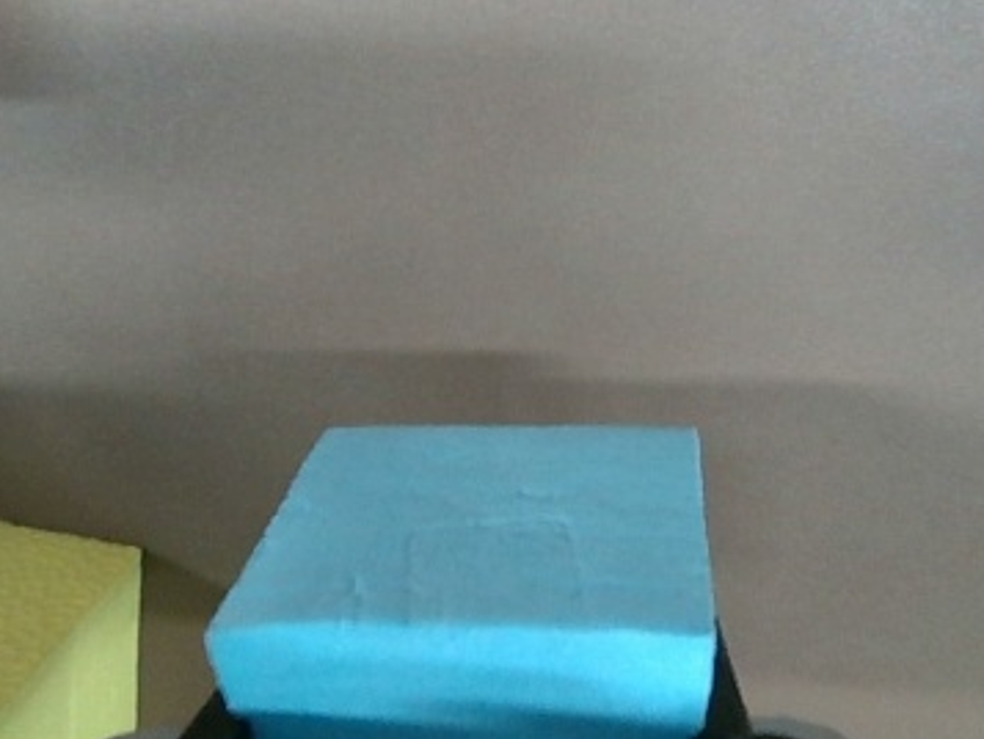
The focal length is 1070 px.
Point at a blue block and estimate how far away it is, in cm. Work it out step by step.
Pixel: (458, 635)
Edge pixels: (219, 675), (709, 675)
Apparent size = 709 − 219 = 490 px
Actual size ≈ 5.6 cm
Depth = focal length × actual size / apparent size = 1070 × 5.6 / 490 = 12.2 cm
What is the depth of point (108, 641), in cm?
23.7
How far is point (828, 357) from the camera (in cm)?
22.3
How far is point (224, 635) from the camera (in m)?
0.120
